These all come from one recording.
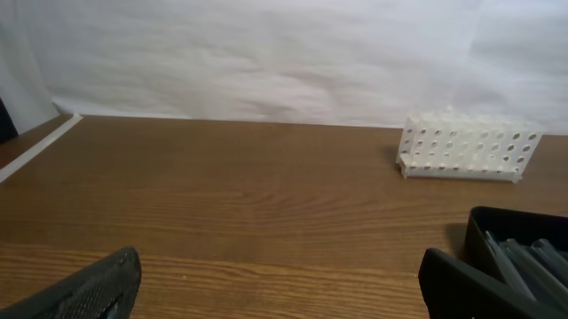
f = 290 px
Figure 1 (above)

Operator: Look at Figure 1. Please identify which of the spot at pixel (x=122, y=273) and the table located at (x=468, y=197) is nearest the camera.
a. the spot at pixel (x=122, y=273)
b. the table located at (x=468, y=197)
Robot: a
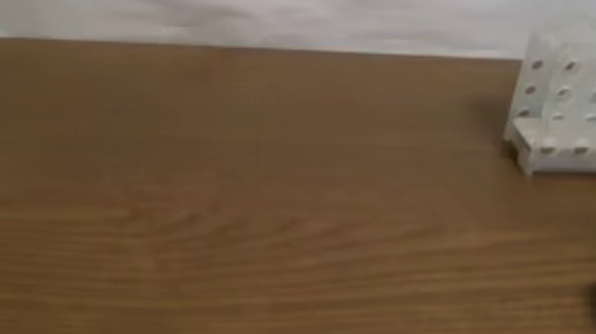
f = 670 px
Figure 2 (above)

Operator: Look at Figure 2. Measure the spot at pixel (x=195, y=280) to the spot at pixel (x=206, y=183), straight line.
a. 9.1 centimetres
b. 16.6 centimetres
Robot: a
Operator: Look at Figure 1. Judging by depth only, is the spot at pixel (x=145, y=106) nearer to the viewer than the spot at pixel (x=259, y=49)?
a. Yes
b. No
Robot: b
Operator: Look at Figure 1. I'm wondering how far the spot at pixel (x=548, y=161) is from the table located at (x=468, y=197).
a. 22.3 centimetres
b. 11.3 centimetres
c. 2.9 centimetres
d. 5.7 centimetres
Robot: a
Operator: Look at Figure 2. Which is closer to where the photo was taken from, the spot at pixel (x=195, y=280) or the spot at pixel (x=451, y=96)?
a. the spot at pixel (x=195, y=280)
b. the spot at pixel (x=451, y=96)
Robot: a
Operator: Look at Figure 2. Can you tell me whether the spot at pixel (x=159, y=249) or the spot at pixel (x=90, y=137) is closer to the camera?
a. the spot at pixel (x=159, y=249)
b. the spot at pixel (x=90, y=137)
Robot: a
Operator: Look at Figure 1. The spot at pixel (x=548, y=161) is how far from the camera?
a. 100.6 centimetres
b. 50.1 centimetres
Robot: b
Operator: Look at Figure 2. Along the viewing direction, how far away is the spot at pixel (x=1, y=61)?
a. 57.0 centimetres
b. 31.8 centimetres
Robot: a
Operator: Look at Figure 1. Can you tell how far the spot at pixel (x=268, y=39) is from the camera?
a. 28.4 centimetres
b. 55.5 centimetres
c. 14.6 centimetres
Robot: b
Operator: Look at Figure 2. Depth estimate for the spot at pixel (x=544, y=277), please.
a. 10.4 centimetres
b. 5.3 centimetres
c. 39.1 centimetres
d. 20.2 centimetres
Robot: c
